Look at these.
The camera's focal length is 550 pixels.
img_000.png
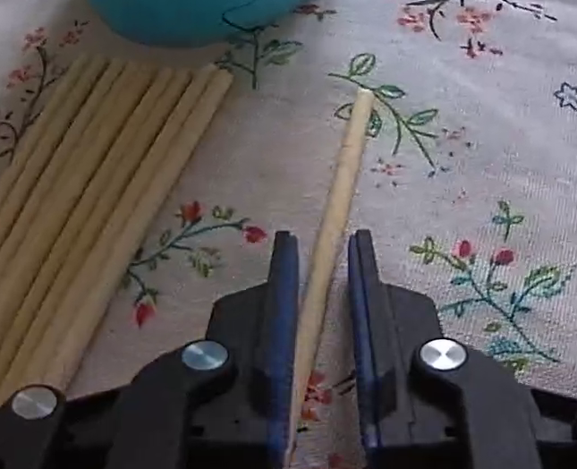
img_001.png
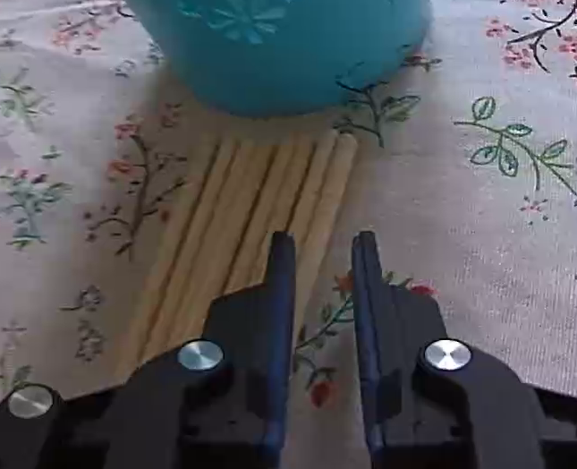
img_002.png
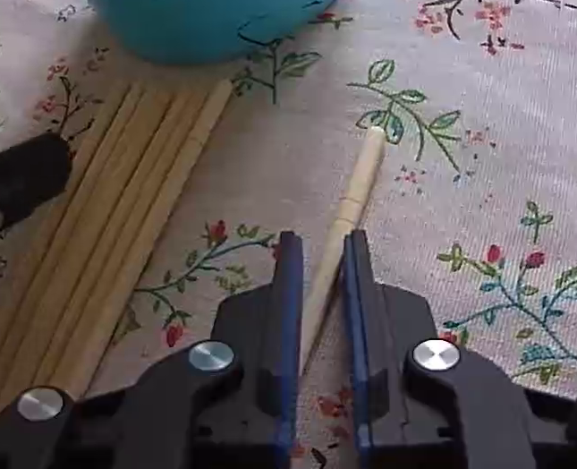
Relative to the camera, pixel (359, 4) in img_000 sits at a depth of 16.8 cm.
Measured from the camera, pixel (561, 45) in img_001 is 15.6 cm away.
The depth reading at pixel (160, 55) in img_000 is 17.1 cm.
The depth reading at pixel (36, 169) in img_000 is 15.6 cm.
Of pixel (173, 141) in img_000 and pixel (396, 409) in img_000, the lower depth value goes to pixel (396, 409) in img_000.
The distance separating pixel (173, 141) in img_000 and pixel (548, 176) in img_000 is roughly 10.4 cm.
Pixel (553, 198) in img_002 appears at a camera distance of 12.4 cm.
